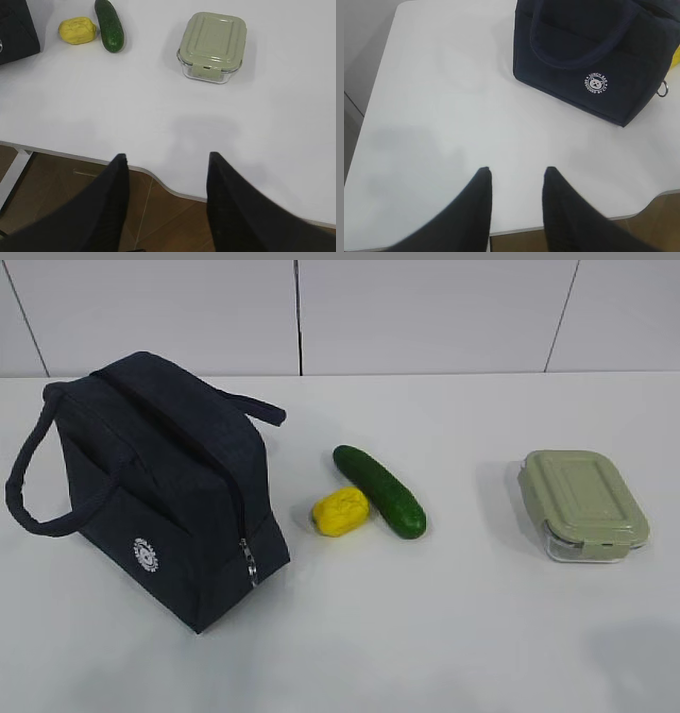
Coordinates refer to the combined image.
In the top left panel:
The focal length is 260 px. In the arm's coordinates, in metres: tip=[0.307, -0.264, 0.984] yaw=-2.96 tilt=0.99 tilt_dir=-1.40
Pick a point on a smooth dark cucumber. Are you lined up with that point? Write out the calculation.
Smooth dark cucumber: at (109, 25)
Spot straight below the gripper: (162, 238)
Error right in the picture ≈ -0.098 m
Error up in the picture ≈ 0.367 m
Picture right, in the arm's axes = (cos(yaw), sin(yaw)) = (cos(-2.96), sin(-2.96)) = (-0.984, -0.181)
Picture up, in the arm's axes = (-sin(yaw), cos(yaw)) = (0.181, -0.984)
Move = error right × picture right + error up × picture up = -0.098 × (-0.984, -0.181) + 0.367 × (0.181, -0.984) = (0.163, -0.343) m
Target = tip + move = (0.307, -0.264) + (0.163, -0.343) = (0.470, -0.607) m
Distance to move = √(0.163² + (-0.343)²) = 0.380 m
Lined up (within 0.02 m)? 0.380 ≥ 0.02, so no
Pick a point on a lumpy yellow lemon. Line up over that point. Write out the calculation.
Lumpy yellow lemon: at (78, 30)
Spot straight below the gripper: (162, 238)
Error right in the picture ≈ -0.156 m
Error up in the picture ≈ 0.354 m
Picture right, in the arm's axes = (cos(yaw), sin(yaw)) = (cos(-2.96), sin(-2.96)) = (-0.984, -0.181)
Picture up, in the arm's axes = (-sin(yaw), cos(yaw)) = (0.181, -0.984)
Move = error right × picture right + error up × picture up = -0.156 × (-0.984, -0.181) + 0.354 × (0.181, -0.984) = (0.218, -0.320) m
Target = tip + move = (0.307, -0.264) + (0.218, -0.320) = (0.525, -0.584) m
Distance to move = √(0.218² + (-0.320)²) = 0.387 m
Lined up to begin with (within 0.02 m)? 0.387 ≥ 0.02, so no
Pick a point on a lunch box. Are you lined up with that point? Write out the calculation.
Lunch box: at (212, 46)
Spot straight below the gripper: (162, 238)
Error right in the picture ≈ 0.082 m
Error up in the picture ≈ 0.277 m
Picture right, in the arm's axes = (cos(yaw), sin(yaw)) = (cos(-2.96), sin(-2.96)) = (-0.984, -0.181)
Picture up, in the arm's axes = (-sin(yaw), cos(yaw)) = (0.181, -0.984)
Move = error right × picture right + error up × picture up = 0.082 × (-0.984, -0.181) + 0.277 × (0.181, -0.984) = (-0.031, -0.287) m
Target = tip + move = (0.307, -0.264) + (-0.031, -0.287) = (0.276, -0.551) m
Distance to move = √((-0.031)² + (-0.287)²) = 0.289 m
Lined up (within 0.02 m)? 0.289 ≥ 0.02, so no
